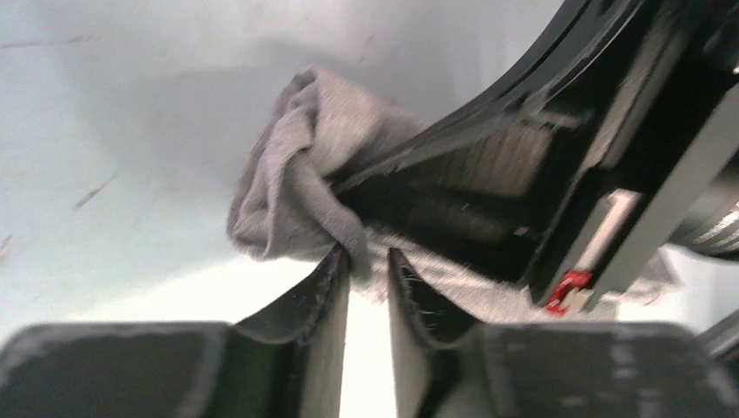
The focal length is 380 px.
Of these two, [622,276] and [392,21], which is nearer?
[622,276]

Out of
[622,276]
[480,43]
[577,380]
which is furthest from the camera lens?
[480,43]

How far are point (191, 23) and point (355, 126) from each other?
0.07m

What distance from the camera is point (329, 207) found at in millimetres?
130

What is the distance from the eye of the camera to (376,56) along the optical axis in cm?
16.6

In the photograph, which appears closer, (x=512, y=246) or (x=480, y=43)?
(x=512, y=246)

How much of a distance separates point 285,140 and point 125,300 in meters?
0.09

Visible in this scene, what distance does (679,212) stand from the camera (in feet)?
0.33

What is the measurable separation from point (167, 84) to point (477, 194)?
119mm

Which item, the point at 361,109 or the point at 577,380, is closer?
the point at 577,380

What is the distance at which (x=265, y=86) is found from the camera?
0.15m

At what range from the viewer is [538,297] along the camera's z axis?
0.13 m

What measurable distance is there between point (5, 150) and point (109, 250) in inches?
1.73

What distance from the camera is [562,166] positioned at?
0.12 meters

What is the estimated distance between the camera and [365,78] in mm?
166

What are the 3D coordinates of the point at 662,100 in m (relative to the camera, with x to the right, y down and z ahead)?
(0.076, -0.028, 0.096)

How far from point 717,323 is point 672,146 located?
0.40m

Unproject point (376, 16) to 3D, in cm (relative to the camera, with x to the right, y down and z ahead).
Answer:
(0.3, -8.3, 16.2)

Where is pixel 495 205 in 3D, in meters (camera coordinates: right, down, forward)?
(0.044, -0.001, 0.132)

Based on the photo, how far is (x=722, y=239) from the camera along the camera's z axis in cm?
11.3

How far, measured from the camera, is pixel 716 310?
1.167 feet

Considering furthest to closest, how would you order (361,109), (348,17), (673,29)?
1. (348,17)
2. (361,109)
3. (673,29)
